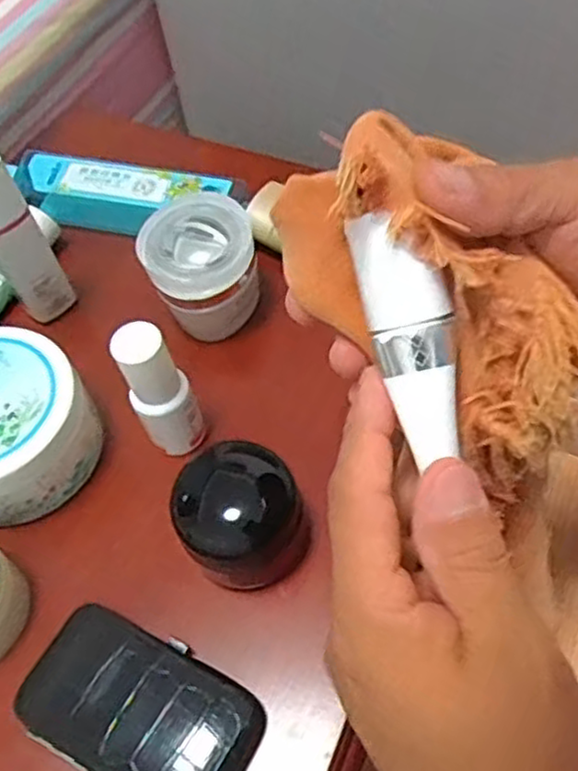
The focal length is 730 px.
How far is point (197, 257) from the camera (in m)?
0.41
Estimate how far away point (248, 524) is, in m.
0.35
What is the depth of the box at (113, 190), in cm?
49.7
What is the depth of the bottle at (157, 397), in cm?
38.4
